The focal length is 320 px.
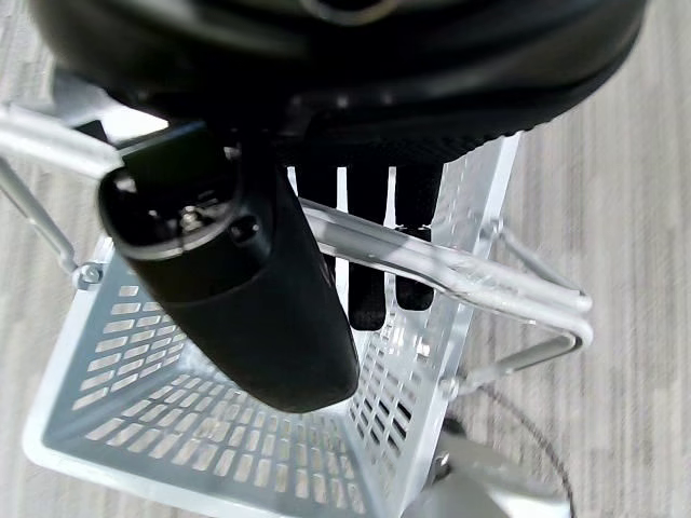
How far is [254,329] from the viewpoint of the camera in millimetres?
70

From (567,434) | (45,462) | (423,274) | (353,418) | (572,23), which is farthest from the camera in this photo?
(567,434)

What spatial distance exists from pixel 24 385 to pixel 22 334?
0.108m

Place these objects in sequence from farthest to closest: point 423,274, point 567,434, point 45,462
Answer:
point 567,434 > point 45,462 > point 423,274

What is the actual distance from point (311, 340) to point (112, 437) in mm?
257

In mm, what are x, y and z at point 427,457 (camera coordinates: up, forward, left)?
(-126, 219, -55)

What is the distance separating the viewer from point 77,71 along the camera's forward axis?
49 mm

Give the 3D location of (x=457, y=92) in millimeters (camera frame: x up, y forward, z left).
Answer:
(29, 54, -19)

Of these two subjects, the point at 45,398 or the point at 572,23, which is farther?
the point at 45,398

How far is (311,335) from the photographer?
0.078 metres

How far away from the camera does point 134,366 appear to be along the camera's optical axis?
0.286 metres

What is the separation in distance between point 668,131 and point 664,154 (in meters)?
0.052

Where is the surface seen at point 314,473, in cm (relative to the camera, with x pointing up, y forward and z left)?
(-16.6, 26.6, 2.4)

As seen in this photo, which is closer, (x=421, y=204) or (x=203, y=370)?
(x=421, y=204)

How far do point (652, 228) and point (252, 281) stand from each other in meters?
0.830

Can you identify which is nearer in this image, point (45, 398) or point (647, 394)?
point (45, 398)

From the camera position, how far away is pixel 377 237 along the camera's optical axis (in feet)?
0.334

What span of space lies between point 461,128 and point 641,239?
77.8cm

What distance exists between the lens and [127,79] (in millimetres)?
48

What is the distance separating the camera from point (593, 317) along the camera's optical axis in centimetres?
59.7

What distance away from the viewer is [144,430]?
0.851ft

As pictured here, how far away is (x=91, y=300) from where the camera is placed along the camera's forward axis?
0.232 m
